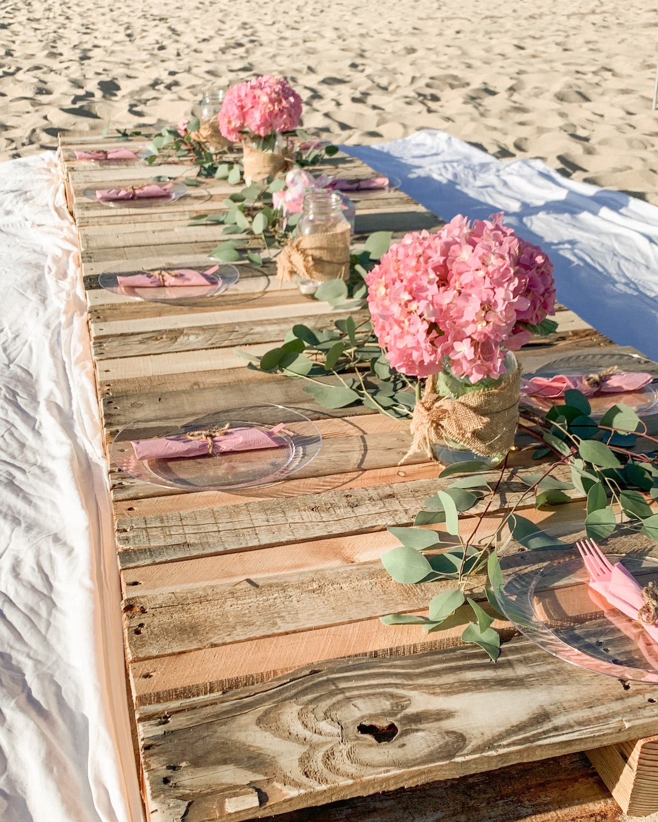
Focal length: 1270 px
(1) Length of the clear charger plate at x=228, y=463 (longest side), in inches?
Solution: Maybe 9.7 in.
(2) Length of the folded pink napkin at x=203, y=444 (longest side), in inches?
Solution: Maybe 7.1 in.
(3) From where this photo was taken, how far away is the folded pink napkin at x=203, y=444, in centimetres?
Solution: It's about 152.5 cm away.
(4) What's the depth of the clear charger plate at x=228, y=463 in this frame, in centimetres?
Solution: 151.3 cm.
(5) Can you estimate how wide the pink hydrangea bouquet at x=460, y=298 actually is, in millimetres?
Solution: 201 mm wide.
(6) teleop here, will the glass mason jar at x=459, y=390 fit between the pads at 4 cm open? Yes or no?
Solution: No
